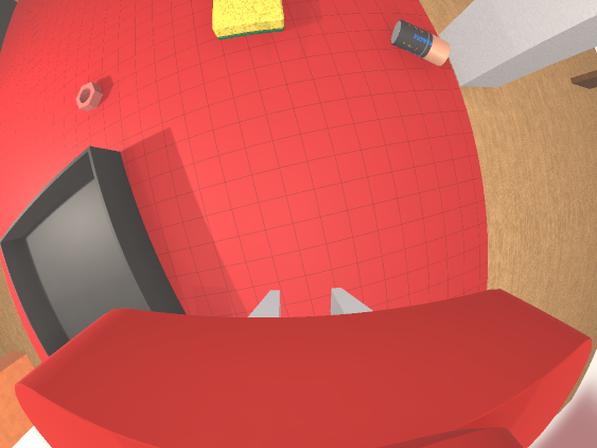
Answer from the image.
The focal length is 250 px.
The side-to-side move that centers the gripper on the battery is 13.2 cm to the right.
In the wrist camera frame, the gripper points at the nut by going up.
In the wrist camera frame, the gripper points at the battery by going up.
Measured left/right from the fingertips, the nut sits 24.2 cm to the left.
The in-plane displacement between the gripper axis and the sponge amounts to 5.0 cm to the left and 26.0 cm up.
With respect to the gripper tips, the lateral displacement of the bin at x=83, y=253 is 27.3 cm to the left.
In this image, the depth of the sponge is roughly 18.4 cm.
